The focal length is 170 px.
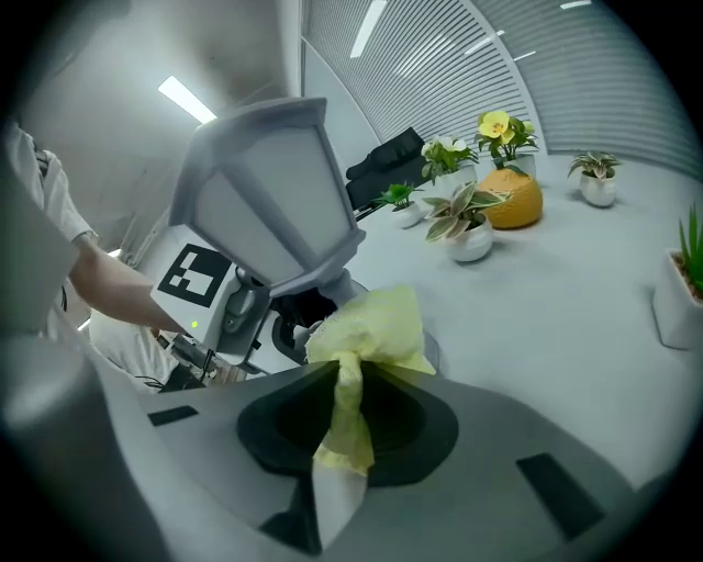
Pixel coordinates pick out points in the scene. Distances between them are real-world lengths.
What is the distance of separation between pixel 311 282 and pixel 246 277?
0.10 metres

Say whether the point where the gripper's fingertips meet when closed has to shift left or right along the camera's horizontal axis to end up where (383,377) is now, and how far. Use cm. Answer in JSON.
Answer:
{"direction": "right", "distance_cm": 2.6}

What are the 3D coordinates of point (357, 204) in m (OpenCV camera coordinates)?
(0.085, -0.736, 1.542)

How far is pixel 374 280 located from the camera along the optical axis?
252 millimetres

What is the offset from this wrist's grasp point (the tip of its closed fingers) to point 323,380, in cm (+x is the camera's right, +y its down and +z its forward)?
(-0.7, 0.4, -2.2)

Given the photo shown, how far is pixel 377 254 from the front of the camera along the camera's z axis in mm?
318

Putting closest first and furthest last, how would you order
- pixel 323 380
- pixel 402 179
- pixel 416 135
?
pixel 323 380
pixel 416 135
pixel 402 179

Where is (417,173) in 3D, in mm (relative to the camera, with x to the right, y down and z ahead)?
(375, -574, 772)

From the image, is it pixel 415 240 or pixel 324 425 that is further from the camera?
pixel 415 240

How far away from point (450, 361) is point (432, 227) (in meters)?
0.12

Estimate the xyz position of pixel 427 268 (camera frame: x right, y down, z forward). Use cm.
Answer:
(10.3, -1.5, 20.4)

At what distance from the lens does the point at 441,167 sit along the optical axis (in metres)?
0.27

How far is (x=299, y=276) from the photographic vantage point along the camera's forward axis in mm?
62

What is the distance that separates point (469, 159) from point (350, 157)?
201.4cm

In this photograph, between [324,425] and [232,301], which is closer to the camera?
[324,425]

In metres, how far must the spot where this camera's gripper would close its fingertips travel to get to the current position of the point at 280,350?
0.05

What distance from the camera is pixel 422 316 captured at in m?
0.15

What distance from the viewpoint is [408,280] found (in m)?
0.21

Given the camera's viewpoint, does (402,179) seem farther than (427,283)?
Yes

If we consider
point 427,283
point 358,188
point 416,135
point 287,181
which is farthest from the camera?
point 358,188

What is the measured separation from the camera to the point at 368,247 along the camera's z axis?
0.37m

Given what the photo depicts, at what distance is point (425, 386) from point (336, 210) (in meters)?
0.09

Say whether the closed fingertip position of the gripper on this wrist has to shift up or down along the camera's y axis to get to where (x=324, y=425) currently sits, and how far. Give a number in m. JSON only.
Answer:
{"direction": "down", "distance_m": 0.039}

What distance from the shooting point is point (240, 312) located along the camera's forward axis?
0.12 meters

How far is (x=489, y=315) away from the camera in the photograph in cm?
11.4

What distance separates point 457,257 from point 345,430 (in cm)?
19.3

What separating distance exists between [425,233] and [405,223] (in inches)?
2.51
